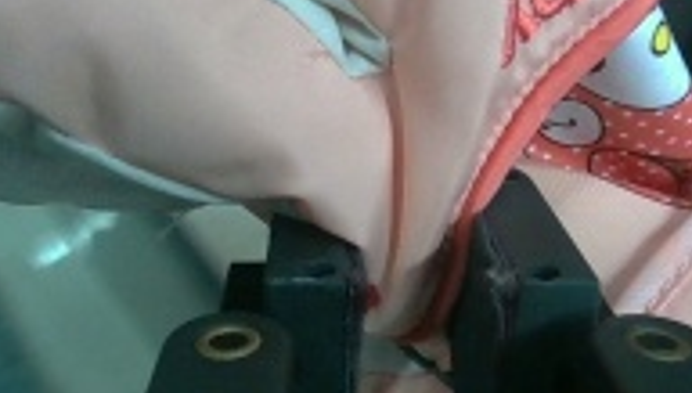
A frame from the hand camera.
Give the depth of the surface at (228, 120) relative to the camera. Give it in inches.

3.0 in

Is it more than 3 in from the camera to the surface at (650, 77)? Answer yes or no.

yes

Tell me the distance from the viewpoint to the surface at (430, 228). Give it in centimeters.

8.9 cm

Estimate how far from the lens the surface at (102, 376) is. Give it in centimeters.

25.8 cm

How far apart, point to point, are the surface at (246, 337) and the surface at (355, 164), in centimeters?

2.3 cm

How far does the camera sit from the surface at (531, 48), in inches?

3.4 in

